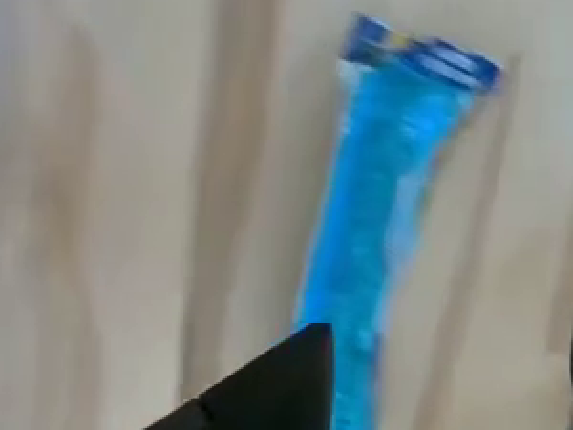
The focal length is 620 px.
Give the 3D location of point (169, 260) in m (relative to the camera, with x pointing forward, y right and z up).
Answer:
(0.169, -0.029, -0.012)

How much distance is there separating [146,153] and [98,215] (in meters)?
0.02

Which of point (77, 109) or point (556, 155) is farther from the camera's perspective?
point (556, 155)

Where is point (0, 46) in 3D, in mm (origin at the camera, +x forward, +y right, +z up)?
(149, -60, 36)

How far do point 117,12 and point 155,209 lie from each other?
0.05 m

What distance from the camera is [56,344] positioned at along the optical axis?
171mm

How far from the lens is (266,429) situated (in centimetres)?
7.0

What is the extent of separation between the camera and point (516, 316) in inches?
7.68

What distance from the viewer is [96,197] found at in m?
0.16

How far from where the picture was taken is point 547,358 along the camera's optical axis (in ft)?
0.67

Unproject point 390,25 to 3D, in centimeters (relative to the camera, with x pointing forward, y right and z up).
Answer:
(16.1, 2.7, 4.9)

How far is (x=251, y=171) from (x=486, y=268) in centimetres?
8.0

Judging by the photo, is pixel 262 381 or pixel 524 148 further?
pixel 524 148

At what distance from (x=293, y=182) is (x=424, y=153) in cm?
3.6

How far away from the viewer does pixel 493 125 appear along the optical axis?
174 millimetres

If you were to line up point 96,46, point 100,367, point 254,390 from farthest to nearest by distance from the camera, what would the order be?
1. point 100,367
2. point 96,46
3. point 254,390

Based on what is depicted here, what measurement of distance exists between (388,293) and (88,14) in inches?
4.07

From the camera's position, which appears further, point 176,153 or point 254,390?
point 176,153

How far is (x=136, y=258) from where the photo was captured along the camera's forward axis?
0.17 meters

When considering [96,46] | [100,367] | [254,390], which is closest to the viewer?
[254,390]

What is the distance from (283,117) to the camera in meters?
0.16

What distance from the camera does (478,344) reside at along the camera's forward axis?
196mm

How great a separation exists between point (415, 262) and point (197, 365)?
69mm
